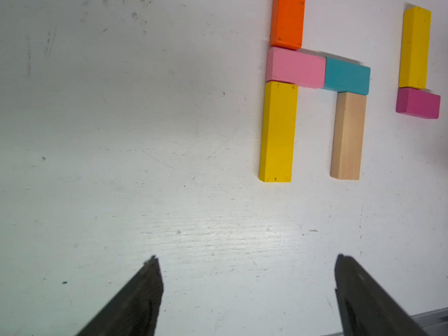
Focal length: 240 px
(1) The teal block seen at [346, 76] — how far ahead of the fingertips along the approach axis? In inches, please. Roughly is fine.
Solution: 7
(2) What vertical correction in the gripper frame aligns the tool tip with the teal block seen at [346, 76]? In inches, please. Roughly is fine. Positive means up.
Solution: 1
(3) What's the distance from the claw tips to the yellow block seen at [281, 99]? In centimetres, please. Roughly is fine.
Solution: 15
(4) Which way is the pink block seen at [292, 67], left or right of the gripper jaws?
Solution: right
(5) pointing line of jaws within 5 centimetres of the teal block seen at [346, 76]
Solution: no
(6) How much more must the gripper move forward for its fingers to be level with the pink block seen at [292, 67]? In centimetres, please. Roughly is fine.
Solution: 17
